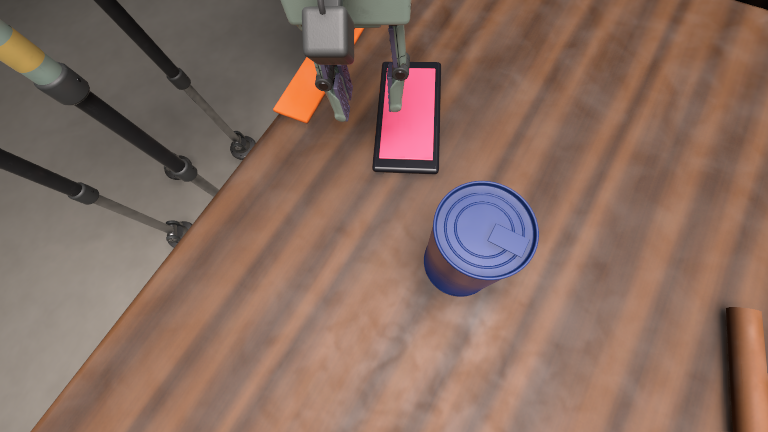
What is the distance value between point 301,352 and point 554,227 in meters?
0.284

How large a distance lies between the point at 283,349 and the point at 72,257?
50.82 inches

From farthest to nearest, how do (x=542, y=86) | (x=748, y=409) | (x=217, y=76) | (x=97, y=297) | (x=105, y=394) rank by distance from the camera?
(x=217, y=76) > (x=97, y=297) > (x=542, y=86) > (x=105, y=394) > (x=748, y=409)

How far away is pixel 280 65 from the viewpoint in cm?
136.1

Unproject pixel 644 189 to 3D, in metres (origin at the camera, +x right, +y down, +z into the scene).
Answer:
(0.276, -0.028, 0.343)

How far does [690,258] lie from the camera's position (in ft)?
1.041

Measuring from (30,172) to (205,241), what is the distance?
61.3 cm

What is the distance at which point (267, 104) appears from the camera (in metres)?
1.299

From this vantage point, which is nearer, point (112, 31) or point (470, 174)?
point (470, 174)

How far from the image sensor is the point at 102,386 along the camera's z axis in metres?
0.312

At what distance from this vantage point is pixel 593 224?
1.096ft

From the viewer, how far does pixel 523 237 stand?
215 mm

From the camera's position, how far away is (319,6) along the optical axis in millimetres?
159

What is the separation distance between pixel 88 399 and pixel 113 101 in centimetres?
149.5

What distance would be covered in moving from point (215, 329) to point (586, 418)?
0.351 m

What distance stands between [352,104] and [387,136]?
71 mm

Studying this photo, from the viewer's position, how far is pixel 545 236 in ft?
1.093

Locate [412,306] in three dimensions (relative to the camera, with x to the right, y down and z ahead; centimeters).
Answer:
(2.8, 8.9, 31.9)

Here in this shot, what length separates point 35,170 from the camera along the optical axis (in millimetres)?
663

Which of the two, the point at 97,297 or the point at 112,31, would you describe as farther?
the point at 112,31

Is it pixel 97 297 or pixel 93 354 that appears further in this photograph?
pixel 97 297

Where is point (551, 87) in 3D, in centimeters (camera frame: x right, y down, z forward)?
(20.3, -15.5, 39.2)

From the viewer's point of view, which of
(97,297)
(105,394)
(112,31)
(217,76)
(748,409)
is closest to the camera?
(748,409)
